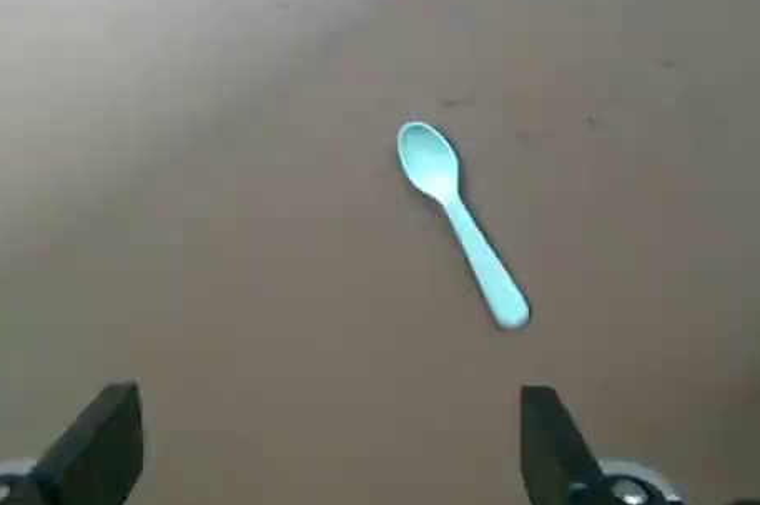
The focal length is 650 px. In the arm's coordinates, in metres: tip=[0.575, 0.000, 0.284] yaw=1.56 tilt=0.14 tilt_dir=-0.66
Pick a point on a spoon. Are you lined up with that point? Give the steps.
Spoon: pixel (426, 155)
Going straight down, the gripper lands at: (394, 156)
Offset right in the image ≈ 0.021 m
Offset up in the image ≈ 0.001 m
Image right, in the arm's axes = (cos(yaw), sin(yaw)) = (cos(1.56), sin(1.56)) = (0.011, 1.000)
Image up, in the arm's axes = (-sin(yaw), cos(yaw)) = (-1.000, 0.011)
Move = offset right × image right + offset up × image up = 0.021 × (0.011, 1.000) + 0.001 × (-1.000, 0.011) = (-0.001, 0.021) m
Goal = tip + move = (0.575, 0.000) + (-0.001, 0.021) = (0.574, 0.021) m
Length of the move = √((-0.001)² + 0.021²) = 0.021 m
Lined up (within 0.02 m)? 0.021 ≥ 0.02, so no
